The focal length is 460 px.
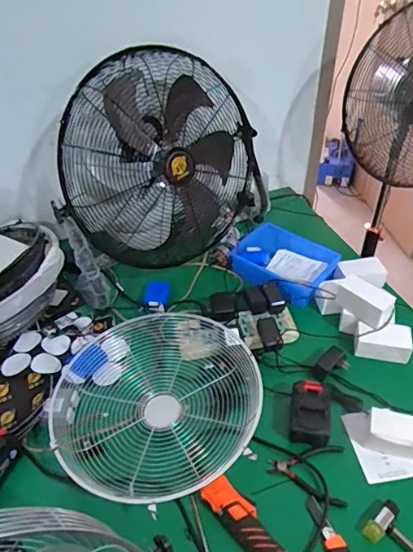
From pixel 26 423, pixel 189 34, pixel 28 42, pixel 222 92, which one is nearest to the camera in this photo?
pixel 28 42

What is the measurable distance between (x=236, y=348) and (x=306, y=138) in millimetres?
777

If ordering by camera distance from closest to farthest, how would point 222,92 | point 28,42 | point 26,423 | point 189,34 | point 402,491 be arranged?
1. point 28,42
2. point 402,491
3. point 26,423
4. point 189,34
5. point 222,92

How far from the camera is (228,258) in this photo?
47.37 inches

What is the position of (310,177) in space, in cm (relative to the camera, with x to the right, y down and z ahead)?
(34.9, -33.2, 151.6)

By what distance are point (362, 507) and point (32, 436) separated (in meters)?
0.612

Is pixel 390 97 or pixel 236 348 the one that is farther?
pixel 390 97

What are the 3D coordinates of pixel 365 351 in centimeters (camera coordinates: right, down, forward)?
(35.3, 16.7, 99.6)

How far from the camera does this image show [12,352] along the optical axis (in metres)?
1.034

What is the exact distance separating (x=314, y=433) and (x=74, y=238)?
63.4 cm

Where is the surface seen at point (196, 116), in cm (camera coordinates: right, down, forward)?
(-2.3, -37.9, 108.4)

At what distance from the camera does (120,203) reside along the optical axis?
1026mm

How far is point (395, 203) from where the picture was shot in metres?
2.096

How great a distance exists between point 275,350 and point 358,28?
6.085 ft

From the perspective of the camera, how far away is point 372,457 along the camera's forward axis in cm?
83.4

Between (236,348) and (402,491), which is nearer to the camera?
(402,491)

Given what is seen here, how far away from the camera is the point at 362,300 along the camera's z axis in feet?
3.274

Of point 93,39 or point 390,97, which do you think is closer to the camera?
point 93,39

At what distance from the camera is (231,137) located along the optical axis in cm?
114.4

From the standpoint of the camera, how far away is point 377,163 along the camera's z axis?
4.400 ft

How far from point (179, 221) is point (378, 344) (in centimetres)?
55.4

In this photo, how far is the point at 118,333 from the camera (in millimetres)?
1017

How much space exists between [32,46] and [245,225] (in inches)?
31.54
